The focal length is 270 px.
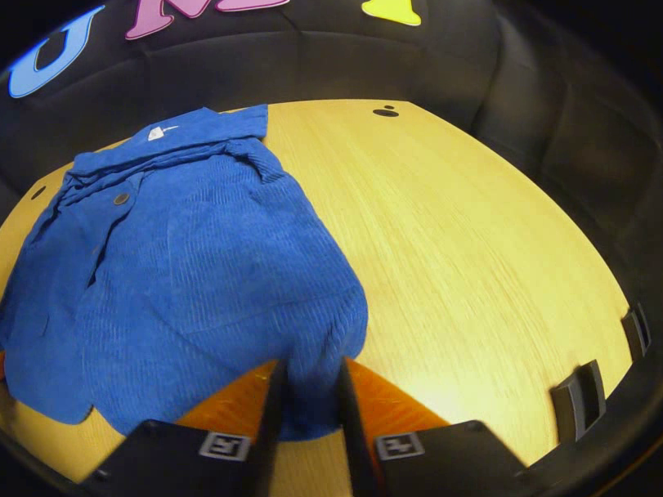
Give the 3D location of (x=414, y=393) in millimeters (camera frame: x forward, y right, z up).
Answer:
(120, 49, -90)

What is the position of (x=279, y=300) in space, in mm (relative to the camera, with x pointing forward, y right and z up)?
(149, -31, -35)

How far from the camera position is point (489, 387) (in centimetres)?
11.9

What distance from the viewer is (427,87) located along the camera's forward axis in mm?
544

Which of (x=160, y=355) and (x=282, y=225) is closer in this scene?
(x=160, y=355)

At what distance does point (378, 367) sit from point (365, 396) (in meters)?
0.039

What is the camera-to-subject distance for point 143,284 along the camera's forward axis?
0.501 feet

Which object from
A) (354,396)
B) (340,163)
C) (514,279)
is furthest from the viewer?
(340,163)

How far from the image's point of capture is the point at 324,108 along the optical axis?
47.8 cm

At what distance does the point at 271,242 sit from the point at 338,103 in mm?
508

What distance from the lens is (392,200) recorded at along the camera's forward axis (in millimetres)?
236

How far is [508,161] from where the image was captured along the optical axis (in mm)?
622

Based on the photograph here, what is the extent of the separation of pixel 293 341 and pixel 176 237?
0.440 feet

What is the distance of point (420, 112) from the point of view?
49.1 centimetres

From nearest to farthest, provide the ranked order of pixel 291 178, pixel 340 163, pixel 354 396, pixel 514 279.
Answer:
pixel 354 396 < pixel 514 279 < pixel 291 178 < pixel 340 163

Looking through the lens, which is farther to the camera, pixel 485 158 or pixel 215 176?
pixel 485 158

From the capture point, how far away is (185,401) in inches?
3.99

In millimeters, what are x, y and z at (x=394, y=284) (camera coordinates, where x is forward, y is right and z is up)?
(171, 43, -27)

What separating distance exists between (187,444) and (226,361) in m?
0.077

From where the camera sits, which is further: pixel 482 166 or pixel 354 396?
pixel 482 166

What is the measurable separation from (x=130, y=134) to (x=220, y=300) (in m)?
0.637

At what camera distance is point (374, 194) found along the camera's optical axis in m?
0.243

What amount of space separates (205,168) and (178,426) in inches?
11.39
